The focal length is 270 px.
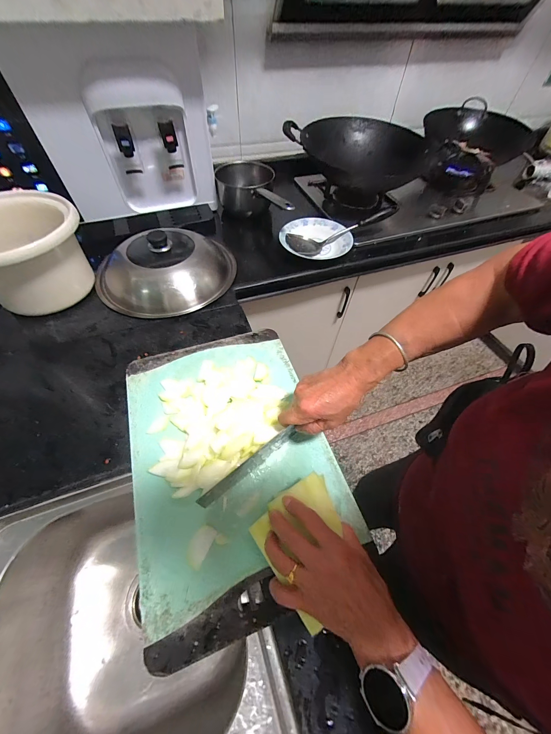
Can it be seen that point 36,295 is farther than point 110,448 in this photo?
Yes

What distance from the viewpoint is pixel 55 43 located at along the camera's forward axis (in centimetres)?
47.0

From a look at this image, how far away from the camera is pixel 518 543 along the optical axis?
0.21m

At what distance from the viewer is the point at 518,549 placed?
21.0 centimetres

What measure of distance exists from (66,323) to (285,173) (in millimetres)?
850

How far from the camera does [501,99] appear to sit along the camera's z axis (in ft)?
3.28

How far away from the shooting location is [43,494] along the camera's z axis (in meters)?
0.39

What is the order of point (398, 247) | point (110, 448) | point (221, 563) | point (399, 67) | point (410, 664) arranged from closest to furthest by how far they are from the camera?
point (410, 664), point (221, 563), point (110, 448), point (398, 247), point (399, 67)

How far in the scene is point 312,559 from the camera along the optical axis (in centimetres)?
29.3

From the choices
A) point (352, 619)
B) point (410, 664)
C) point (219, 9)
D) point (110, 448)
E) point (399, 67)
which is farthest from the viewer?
point (399, 67)

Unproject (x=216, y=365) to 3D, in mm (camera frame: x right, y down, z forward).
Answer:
(-111, -2, 501)

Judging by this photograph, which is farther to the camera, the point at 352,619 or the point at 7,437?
the point at 7,437

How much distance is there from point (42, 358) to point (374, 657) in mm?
657

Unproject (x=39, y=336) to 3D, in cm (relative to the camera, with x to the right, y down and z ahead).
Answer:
(-47.0, -6.0, 53.3)

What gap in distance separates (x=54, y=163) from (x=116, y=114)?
193 millimetres

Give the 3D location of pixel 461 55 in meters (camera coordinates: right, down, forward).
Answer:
(0.624, -1.044, 0.894)

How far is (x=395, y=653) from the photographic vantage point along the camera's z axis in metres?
0.24

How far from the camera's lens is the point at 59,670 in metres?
0.41

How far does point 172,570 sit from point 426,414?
4.284 ft

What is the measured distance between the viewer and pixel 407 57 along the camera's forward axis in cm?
85.6

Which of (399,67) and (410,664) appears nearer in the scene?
(410,664)

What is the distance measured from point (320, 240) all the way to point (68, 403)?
696 millimetres

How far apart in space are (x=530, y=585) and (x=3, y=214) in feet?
3.03
